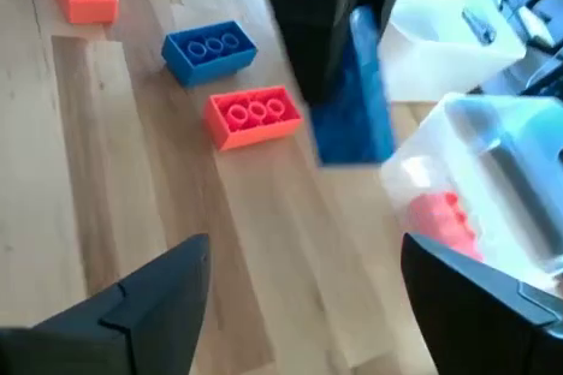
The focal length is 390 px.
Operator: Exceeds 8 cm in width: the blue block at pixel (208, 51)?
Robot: nope
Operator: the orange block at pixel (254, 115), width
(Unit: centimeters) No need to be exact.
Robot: Around 4 cm across.
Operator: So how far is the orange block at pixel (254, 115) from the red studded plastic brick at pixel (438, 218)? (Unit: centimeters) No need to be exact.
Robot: 15 cm
